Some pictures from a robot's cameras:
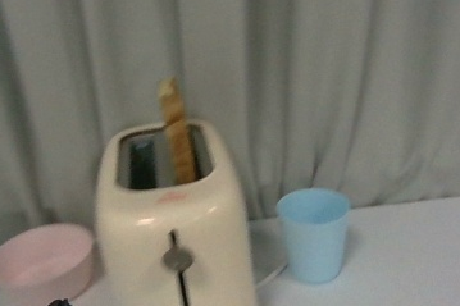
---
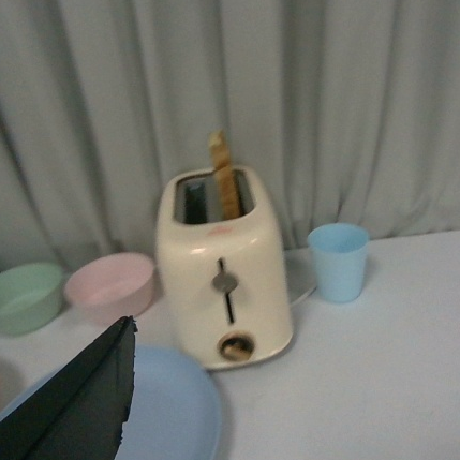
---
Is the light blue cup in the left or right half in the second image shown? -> Right
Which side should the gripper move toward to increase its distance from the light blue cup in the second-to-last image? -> Left
